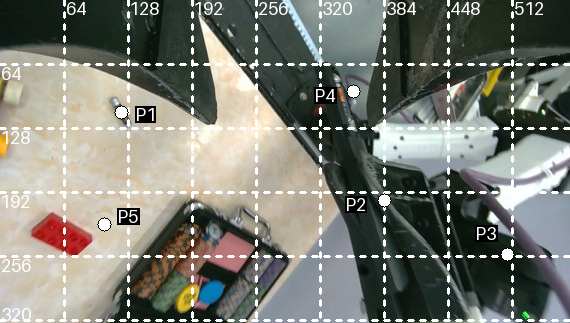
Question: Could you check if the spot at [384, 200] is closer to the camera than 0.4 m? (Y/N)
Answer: Y

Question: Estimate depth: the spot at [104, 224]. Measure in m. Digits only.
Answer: 0.438

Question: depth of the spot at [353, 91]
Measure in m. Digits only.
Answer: 0.645

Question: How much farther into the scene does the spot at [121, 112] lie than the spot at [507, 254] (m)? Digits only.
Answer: 0.161

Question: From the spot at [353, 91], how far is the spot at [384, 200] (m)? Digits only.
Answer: 0.517

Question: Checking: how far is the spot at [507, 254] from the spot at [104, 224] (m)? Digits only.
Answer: 0.501

